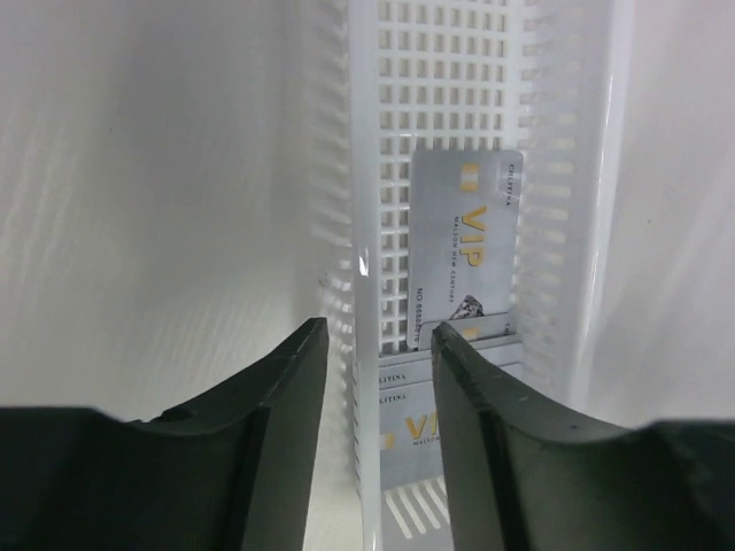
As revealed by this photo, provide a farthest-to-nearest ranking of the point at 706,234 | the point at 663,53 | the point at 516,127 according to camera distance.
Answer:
the point at 706,234 → the point at 663,53 → the point at 516,127

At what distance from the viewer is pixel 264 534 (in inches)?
3.00

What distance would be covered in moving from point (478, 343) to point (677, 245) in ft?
0.466

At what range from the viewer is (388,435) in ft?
0.688

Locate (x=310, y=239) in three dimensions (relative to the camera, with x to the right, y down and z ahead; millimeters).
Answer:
(-24, -14, 174)

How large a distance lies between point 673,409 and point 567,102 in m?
0.224

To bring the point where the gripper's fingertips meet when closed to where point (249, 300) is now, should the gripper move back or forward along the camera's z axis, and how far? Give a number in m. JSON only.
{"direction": "forward", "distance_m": 0.022}

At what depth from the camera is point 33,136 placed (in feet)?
0.441

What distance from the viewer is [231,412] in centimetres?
7.6

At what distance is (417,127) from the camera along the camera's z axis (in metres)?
0.177

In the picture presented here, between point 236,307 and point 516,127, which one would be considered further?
point 516,127

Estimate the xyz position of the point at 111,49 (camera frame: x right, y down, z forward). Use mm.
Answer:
(-80, -70, 136)

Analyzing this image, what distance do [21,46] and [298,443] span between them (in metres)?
0.137

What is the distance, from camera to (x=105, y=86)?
5.43 inches

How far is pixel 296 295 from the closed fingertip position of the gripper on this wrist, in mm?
44

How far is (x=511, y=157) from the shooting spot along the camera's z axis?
192 millimetres

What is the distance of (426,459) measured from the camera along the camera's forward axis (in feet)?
0.728

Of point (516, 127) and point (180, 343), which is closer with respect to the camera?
point (180, 343)

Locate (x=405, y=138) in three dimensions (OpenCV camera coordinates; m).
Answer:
(0.013, -0.055, 0.177)

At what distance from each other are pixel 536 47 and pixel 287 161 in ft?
0.377

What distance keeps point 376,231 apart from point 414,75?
6.2cm

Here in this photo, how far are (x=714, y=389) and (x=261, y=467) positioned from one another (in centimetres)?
35.4

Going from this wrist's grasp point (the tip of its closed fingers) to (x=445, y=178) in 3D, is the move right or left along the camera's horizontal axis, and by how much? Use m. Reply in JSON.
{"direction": "right", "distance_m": 0.029}

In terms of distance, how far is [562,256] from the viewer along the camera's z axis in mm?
217

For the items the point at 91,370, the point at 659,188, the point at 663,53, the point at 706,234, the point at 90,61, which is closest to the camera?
the point at 90,61

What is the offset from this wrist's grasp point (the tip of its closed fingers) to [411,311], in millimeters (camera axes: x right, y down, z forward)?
(16, -4, 47)

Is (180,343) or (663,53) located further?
(663,53)
